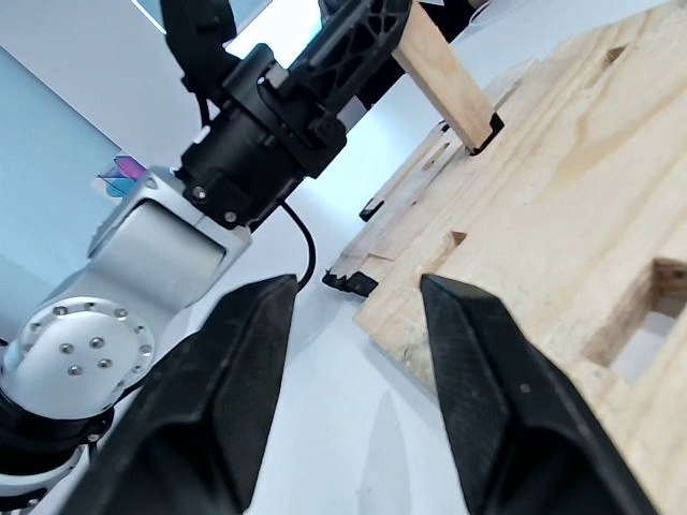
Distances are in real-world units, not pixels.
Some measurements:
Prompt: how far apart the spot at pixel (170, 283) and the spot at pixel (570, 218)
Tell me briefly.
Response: 182 millimeters or so.

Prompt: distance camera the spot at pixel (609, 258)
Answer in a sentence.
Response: I'd say 101 millimeters.

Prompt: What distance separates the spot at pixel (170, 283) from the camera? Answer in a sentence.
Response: That's 167 millimeters.

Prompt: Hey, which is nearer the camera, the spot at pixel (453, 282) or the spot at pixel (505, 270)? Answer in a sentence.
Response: That's the spot at pixel (453, 282).

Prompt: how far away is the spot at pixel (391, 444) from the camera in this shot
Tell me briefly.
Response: Looks like 141 millimeters.

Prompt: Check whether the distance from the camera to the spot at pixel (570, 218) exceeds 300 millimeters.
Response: no

